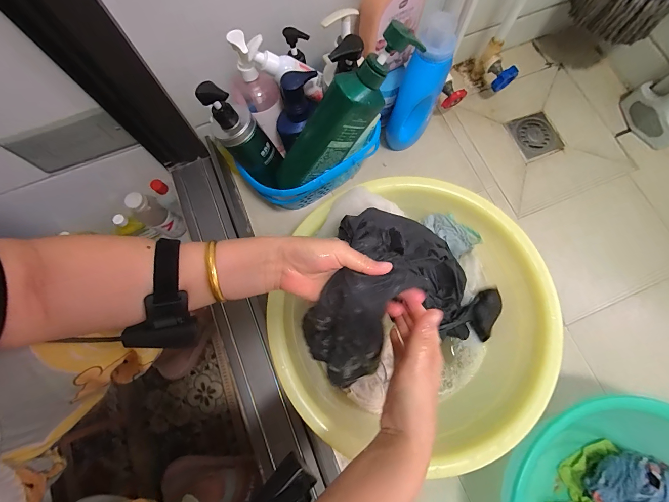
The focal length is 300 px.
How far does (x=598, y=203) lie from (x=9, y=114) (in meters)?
1.02

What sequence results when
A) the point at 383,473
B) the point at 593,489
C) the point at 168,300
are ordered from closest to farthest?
the point at 383,473
the point at 168,300
the point at 593,489

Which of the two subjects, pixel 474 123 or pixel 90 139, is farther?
pixel 474 123

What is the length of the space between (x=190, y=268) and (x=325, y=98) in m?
0.28

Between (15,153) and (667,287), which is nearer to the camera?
(15,153)

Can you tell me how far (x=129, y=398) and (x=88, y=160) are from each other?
0.54 meters

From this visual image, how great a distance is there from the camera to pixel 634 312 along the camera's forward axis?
59.0cm

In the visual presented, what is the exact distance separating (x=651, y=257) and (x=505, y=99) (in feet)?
1.43

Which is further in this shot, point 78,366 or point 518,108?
point 518,108

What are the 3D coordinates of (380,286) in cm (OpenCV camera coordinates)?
(4.8, 3.7, 31.8)

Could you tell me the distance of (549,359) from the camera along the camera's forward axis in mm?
387

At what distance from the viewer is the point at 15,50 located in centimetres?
36.1

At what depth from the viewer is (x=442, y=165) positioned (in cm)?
66.0

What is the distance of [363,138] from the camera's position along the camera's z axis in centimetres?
52.0

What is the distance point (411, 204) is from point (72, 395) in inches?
20.13

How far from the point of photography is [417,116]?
1.852ft

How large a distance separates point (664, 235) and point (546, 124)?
32.3cm

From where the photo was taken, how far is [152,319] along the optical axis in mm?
291

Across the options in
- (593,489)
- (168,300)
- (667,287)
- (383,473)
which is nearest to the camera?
(383,473)

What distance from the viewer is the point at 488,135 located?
2.251 feet

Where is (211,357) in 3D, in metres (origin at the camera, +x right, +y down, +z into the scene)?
(-0.300, 0.260, 0.741)

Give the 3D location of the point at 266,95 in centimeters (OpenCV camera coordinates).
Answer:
(-10.6, -24.2, 47.5)

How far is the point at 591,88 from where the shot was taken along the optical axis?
2.334 ft
